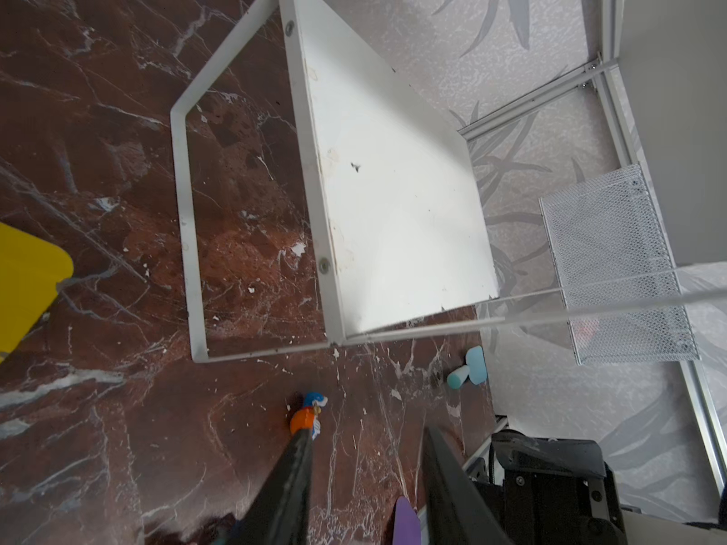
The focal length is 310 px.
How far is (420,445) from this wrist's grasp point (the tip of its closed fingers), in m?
0.427

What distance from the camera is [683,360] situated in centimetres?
57.4

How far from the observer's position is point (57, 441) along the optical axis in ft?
0.600

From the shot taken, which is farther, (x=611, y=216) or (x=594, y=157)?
(x=594, y=157)

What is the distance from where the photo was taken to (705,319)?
0.576 meters

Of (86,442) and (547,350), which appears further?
(547,350)

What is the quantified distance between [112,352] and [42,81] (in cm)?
17.7

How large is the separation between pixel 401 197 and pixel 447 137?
0.532 feet

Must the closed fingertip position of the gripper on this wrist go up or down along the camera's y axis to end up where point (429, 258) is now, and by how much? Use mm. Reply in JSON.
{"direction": "up", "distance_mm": 61}

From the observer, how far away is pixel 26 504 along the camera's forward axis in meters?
0.169

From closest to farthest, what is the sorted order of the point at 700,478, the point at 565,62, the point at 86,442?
the point at 86,442
the point at 700,478
the point at 565,62

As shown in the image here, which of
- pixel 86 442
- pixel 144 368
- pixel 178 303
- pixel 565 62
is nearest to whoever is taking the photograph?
pixel 86 442

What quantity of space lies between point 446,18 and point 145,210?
0.605 m

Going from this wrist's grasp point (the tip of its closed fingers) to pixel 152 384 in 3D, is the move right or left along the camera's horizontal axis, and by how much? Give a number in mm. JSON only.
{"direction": "left", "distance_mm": 153}

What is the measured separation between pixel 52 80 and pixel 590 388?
0.938 m

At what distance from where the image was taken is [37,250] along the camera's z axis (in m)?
0.175

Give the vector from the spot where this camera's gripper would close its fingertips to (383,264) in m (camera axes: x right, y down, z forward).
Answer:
(0.011, -0.055, 0.095)

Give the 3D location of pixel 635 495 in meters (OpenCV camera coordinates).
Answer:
(0.565, 0.432, 0.623)

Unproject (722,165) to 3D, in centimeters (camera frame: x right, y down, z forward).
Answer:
(20.4, -5.7, 17.0)

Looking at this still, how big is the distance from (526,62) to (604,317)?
21.50 inches

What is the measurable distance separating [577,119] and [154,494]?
0.970 meters

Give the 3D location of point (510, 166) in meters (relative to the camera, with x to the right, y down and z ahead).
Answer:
(0.399, -0.268, 0.816)

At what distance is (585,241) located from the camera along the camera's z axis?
0.697m

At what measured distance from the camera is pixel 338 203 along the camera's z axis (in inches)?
6.54

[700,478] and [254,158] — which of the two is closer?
[254,158]

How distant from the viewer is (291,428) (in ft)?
0.957

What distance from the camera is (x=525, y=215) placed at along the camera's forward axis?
0.790 m
